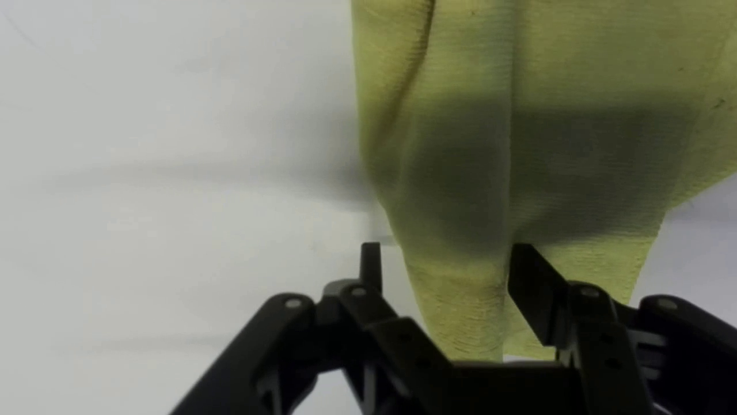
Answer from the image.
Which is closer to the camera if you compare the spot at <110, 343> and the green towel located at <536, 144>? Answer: green towel located at <536, 144>
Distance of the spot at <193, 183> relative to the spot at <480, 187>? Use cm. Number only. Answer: 12.1
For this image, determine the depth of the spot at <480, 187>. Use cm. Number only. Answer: 15.2
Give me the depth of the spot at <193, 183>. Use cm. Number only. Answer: 18.5
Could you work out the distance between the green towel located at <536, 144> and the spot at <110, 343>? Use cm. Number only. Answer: 23.6
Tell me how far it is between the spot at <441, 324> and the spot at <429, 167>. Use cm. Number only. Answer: 6.6
